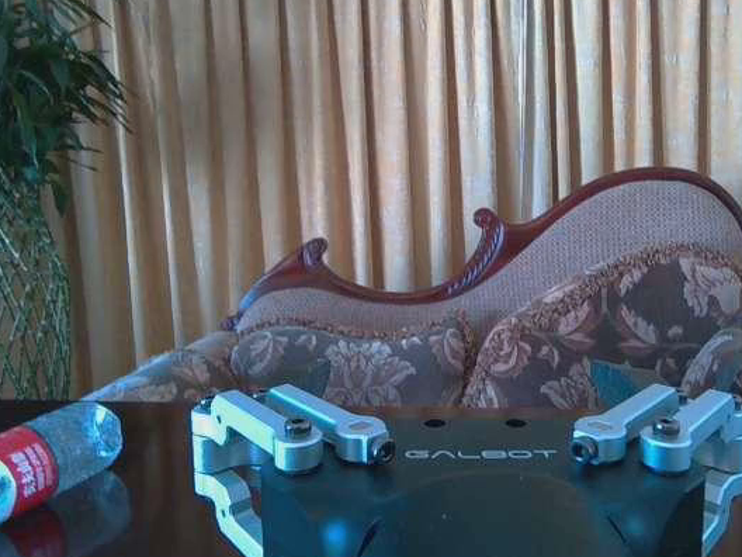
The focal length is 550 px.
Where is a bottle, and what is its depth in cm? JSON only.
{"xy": [42, 457], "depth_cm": 41.6}
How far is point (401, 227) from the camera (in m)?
2.302
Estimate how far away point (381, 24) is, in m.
2.243
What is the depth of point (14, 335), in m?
1.846
